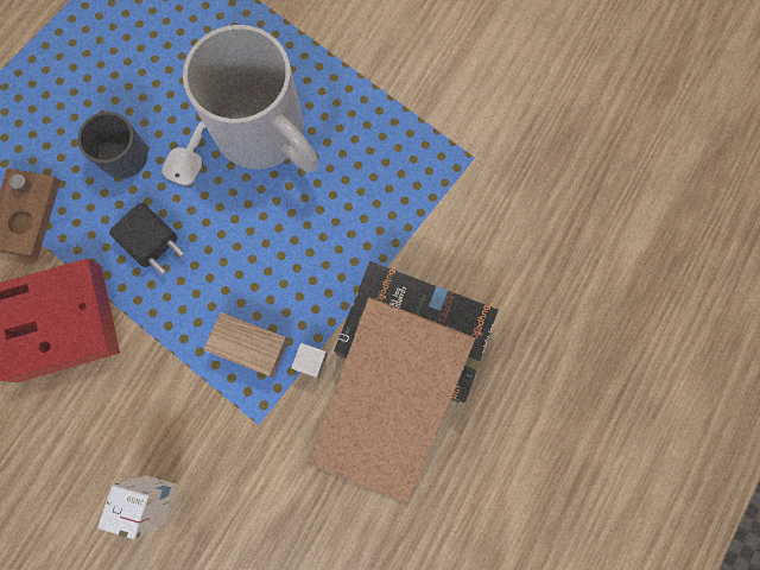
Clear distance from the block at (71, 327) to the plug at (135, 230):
0.022 metres
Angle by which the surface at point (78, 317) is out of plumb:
90°
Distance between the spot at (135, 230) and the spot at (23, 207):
0.094 metres
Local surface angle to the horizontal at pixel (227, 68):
90°
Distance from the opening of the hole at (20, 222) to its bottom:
0.006 metres
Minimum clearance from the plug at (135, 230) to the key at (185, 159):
0.027 metres
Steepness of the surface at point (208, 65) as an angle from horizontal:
90°
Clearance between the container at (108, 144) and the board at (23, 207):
0.033 metres
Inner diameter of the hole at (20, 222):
0.019 metres
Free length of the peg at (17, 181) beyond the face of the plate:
0.009 metres
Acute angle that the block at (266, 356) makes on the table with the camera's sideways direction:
21°
